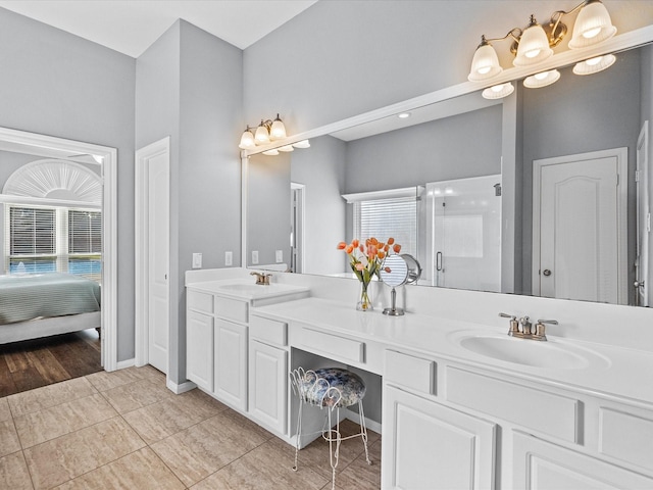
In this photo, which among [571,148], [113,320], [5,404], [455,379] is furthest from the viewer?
[113,320]

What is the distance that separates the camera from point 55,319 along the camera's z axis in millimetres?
3951

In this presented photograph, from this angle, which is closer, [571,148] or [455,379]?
[455,379]

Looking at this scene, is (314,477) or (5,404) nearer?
(314,477)

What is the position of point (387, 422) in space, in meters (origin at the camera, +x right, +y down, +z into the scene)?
(0.26, 0.76, 1.48)

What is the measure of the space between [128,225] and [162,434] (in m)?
1.97

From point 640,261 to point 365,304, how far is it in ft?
4.12

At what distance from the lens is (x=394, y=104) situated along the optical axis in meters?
2.10

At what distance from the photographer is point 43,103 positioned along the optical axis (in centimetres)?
283

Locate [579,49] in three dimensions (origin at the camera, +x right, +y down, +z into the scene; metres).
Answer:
(1.08, -0.83, 1.48)

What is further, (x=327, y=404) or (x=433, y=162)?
(x=433, y=162)

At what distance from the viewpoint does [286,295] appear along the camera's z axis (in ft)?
7.82

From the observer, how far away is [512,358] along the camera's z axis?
1504 mm

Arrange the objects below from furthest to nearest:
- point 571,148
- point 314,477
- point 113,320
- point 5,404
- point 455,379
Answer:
point 113,320, point 5,404, point 314,477, point 571,148, point 455,379

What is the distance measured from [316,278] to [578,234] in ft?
5.12

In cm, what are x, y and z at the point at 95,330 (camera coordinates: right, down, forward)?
(-305, 113, 458)

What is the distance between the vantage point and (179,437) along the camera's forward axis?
2158 millimetres

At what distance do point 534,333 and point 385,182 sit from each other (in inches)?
45.2

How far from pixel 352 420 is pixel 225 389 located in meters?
0.89

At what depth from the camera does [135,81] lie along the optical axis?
11.0 ft

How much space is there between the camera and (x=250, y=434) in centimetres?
220

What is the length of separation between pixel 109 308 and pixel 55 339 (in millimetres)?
1651

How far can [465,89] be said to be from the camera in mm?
1805
